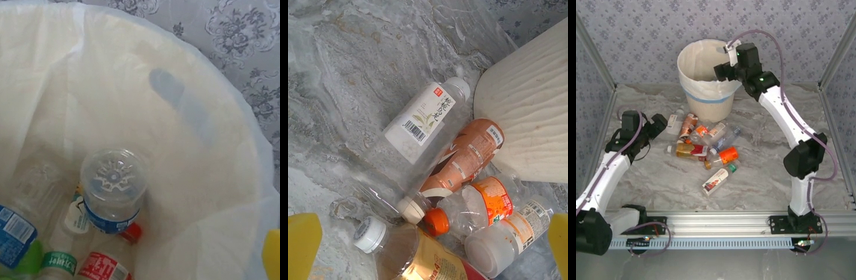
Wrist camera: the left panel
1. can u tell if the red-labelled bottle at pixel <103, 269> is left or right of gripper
Left.
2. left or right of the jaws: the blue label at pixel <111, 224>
Left.
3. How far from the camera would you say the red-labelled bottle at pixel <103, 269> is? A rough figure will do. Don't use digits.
Thirty-four centimetres.
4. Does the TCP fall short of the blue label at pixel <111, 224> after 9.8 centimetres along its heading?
Yes.
